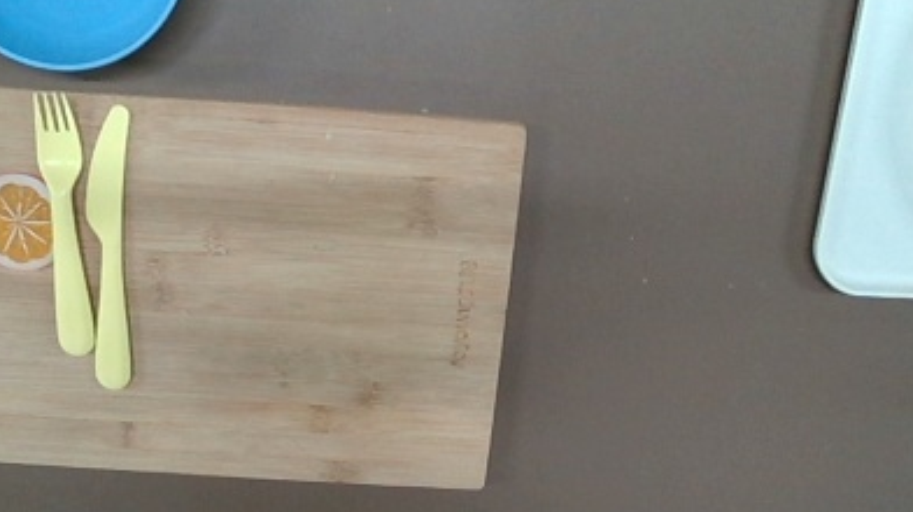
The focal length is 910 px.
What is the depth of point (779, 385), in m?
0.587
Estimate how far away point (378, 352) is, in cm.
56.0
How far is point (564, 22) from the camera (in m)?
0.521
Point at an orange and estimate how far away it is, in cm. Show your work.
Location: (15, 212)
Endpoints: (10, 175), (10, 266)
Span in the image = 266 - 175 = 91 px
True span ≈ 5.4 cm
Distance from the camera = focal length * true span / span in the image = 910 * 5.4 / 91 = 54.0 cm
